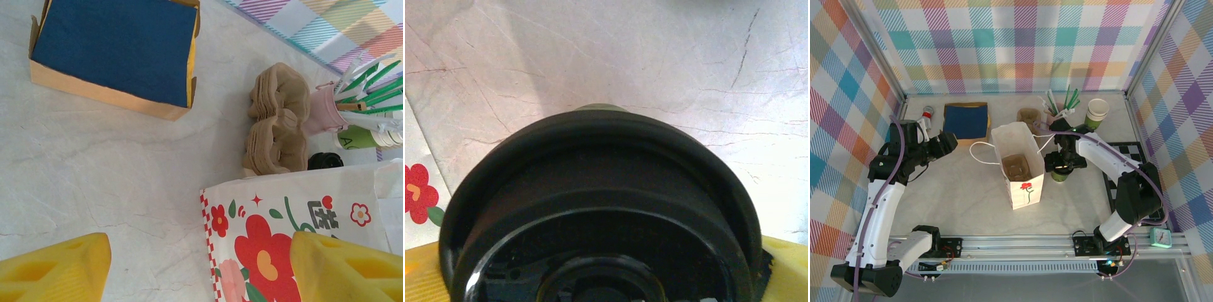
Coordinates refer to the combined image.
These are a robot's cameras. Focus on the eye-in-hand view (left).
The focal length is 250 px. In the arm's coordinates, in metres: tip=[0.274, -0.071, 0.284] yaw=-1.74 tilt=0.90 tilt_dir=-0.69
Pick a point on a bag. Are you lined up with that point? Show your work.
Bag: at (283, 227)
Where the gripper would land if it went straight down: (86, 232)
Gap right in the image ≈ 0.167 m
Gap up in the image ≈ 0.005 m
Image right, in the arm's axes = (cos(yaw), sin(yaw)) = (cos(-1.74), sin(-1.74)) = (-0.168, -0.986)
Image up, in the arm's axes = (-sin(yaw), cos(yaw)) = (0.986, -0.168)
Move = gap right × image right + gap up × image up = 0.167 × (-0.168, -0.986) + 0.005 × (0.986, -0.168) = (-0.023, -0.166) m
Target = tip + move = (0.274, -0.071) + (-0.023, -0.166) = (0.251, -0.237) m
Length of the move = √((-0.023)² + (-0.166)²) = 0.168 m
Lined up (within 0.02 m)? 0.168 ≥ 0.02, so no
